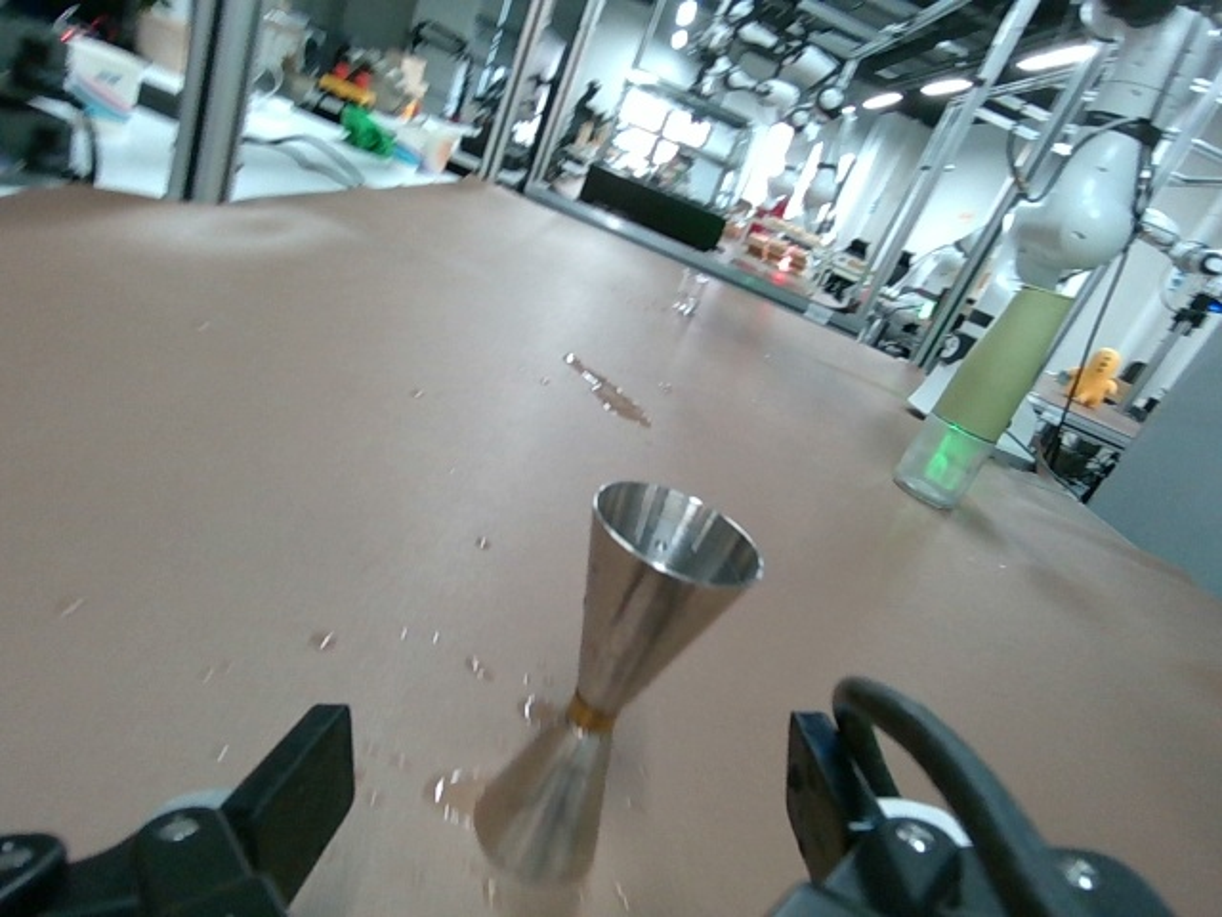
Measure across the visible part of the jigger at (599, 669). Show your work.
True span ≈ 12.6 cm
Edge pixels: (489, 856), (699, 501)
Span in pixels = √((699 - 489)² + (856 - 501)²) = 412 px
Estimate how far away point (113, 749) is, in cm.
20.6
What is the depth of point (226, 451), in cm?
35.7
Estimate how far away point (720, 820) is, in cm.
26.9
